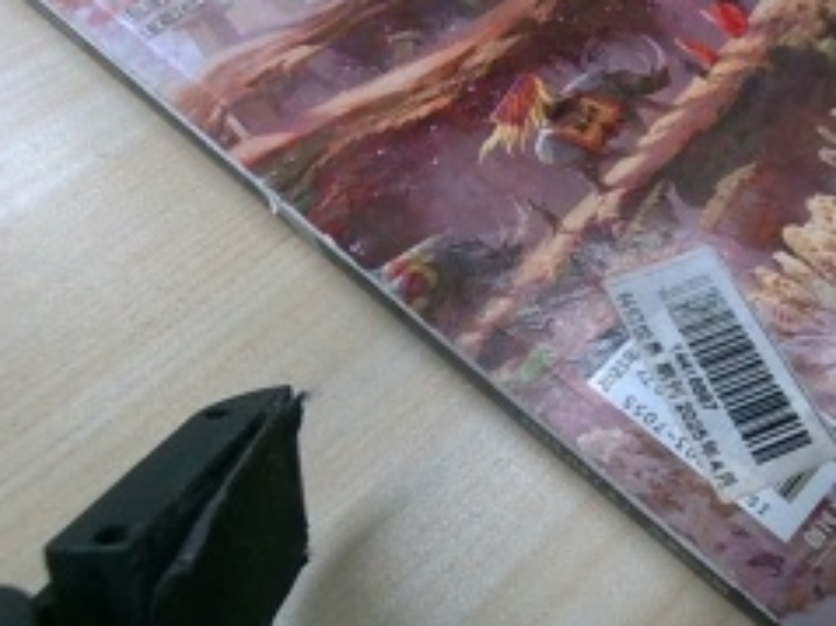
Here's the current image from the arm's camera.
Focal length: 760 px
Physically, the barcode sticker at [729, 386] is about 4cm in length.
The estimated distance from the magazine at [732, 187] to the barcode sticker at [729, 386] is 4cm.
